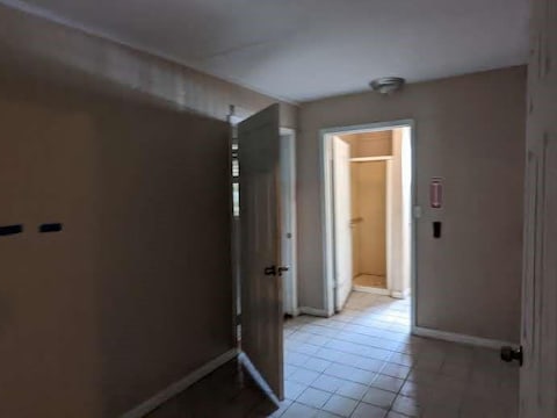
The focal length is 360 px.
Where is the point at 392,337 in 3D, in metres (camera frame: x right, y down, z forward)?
(1.04, 1.16, 3.15)

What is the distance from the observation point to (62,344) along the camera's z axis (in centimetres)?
192

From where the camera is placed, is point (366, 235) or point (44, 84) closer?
point (44, 84)

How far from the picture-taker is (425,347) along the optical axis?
9.55ft

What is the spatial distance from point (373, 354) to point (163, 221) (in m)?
1.93

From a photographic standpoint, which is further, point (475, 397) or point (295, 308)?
point (295, 308)

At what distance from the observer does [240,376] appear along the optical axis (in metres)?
2.65

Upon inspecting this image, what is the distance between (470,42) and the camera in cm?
214

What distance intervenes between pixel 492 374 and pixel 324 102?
2.72 m

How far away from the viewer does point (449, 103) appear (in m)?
2.87

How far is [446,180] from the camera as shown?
2.92m

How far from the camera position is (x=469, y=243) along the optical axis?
9.35 ft

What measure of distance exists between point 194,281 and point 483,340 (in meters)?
2.38

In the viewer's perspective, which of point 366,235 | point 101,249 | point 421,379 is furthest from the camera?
point 366,235

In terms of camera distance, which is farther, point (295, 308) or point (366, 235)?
point (366, 235)

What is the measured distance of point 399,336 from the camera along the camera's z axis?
10.4ft

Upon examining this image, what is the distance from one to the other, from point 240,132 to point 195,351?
165 cm

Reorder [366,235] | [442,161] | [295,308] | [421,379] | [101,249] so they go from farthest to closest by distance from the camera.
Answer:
[366,235]
[295,308]
[442,161]
[421,379]
[101,249]

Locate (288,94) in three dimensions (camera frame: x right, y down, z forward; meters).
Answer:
(0.10, -1.07, 3.36)

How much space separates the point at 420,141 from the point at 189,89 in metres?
1.94

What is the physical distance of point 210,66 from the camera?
2590 mm

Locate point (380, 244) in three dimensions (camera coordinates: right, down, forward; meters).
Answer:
(1.50, 0.52, 5.13)

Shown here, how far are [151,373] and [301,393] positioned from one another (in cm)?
97
